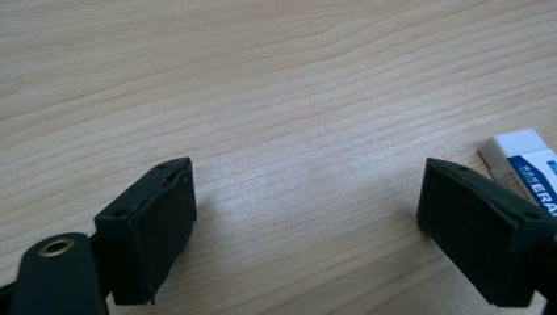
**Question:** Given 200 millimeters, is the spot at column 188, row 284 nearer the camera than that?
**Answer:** Yes

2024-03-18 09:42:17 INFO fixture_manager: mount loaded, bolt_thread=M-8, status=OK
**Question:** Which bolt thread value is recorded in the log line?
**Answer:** The recorded bolt thread value is M-8.

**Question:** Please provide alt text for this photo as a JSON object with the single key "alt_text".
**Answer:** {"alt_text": "Two black gripper fingers above a light wood-grain surface, with an eraser partly visible at the right."}

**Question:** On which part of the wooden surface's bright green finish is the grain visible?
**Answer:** The surface is light beige, not green.

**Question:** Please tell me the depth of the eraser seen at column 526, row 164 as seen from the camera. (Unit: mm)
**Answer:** 98 millimeters

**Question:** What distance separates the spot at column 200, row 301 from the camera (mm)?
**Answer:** 88 millimeters

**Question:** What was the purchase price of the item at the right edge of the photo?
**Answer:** The purchase price cannot be determined from the photo.

